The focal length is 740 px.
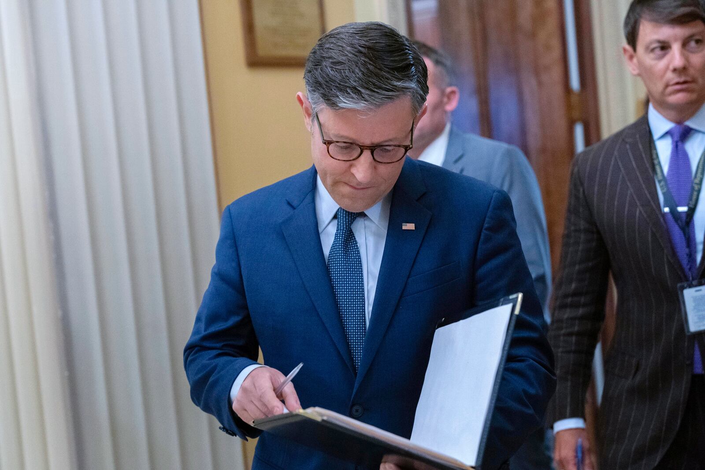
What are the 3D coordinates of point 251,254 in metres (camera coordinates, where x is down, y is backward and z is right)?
(0.04, -1.64, -0.23)

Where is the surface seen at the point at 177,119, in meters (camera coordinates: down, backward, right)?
(-0.42, -2.69, -0.64)

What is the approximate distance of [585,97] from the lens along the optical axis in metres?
3.96

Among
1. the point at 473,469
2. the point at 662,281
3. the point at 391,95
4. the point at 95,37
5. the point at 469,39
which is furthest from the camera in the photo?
the point at 469,39

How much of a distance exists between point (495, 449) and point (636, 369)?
102 cm

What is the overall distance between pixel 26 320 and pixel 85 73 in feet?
2.77

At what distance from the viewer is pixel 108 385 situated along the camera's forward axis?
2525mm

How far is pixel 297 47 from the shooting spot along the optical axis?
124 inches

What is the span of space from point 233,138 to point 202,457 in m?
1.25

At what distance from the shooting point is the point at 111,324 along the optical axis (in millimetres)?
2533

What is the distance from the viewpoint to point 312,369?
5.10ft

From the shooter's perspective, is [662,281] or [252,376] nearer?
[252,376]

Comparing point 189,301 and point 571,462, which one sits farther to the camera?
point 189,301

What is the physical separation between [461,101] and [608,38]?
84 centimetres

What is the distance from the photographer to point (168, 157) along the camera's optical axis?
268 centimetres

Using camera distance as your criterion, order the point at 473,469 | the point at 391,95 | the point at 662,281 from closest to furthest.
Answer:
the point at 473,469, the point at 391,95, the point at 662,281

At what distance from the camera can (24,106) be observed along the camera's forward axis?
235 centimetres

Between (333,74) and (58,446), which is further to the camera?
(58,446)

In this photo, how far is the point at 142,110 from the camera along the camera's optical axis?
8.54 ft

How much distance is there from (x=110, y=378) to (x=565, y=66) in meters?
2.74

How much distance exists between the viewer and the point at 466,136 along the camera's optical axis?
3.23m

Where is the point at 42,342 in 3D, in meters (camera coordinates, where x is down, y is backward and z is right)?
(0.34, -2.36, -0.99)

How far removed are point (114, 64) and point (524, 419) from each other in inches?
74.3
